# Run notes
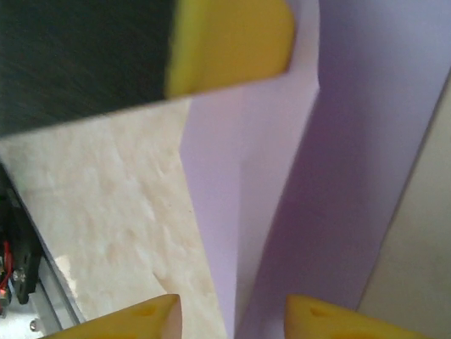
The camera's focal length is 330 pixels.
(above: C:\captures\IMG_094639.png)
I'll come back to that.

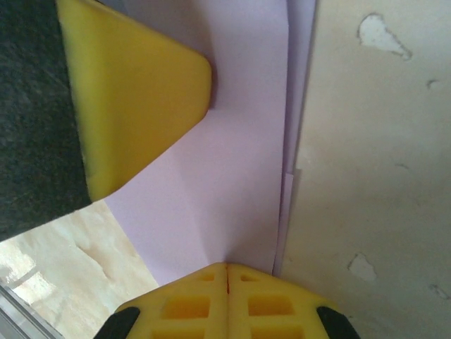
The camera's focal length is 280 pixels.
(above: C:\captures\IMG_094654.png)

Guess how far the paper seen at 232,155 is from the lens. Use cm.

8.0 cm.

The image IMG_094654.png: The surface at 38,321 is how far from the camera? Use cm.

19.1 cm.

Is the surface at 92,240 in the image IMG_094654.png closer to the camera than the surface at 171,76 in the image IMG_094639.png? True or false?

False.

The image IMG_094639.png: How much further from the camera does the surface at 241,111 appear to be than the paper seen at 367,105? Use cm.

3.5 cm.

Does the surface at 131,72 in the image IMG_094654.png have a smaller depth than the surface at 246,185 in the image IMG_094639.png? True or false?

True.

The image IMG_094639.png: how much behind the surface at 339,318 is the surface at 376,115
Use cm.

2.1 cm.

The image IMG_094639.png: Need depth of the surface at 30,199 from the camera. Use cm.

33.2 cm.

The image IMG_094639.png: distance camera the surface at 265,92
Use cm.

11.7 cm.

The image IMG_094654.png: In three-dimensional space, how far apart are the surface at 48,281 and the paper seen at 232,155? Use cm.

15.5 cm.

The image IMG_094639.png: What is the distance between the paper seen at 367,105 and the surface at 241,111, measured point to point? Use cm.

4.9 cm.

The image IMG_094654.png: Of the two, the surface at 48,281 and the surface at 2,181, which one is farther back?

The surface at 48,281.

